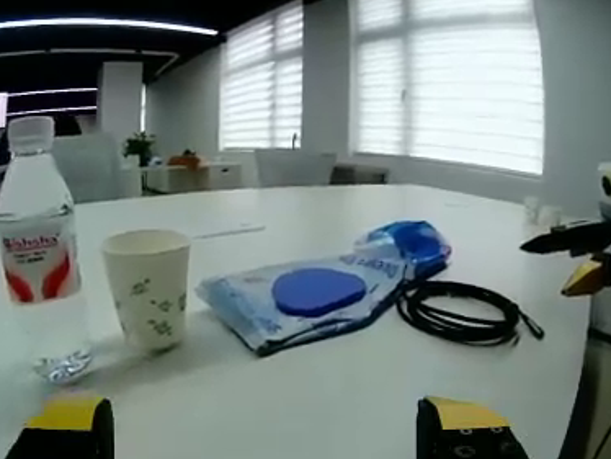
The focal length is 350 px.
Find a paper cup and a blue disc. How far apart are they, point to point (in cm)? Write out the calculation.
Paper cup: pixel (146, 262), depth ≈ 22.0 cm
Blue disc: pixel (314, 293), depth ≈ 33.8 cm
Difference across the image ≈ 13.0 cm
Depth difference = 33.8 − 22.0 = 11.8 cm
Total distance = √(difference across the image² + depth difference²) = √(13.0² + 11.8²) = 17.6 cm
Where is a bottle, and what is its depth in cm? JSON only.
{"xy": [35, 216], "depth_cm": 16.7}
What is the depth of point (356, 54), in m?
2.752
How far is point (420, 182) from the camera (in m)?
2.433
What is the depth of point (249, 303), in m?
0.307
